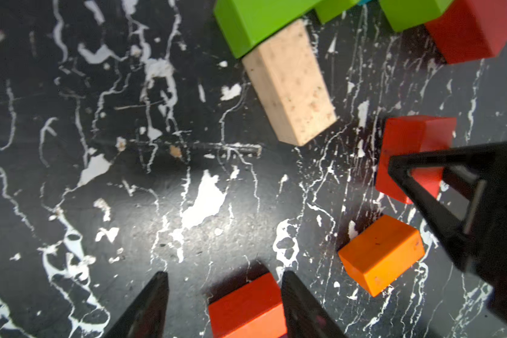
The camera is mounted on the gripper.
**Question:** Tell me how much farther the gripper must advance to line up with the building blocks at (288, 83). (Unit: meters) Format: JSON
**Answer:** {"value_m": 0.060}

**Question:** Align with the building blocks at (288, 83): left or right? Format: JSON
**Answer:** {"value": "right"}

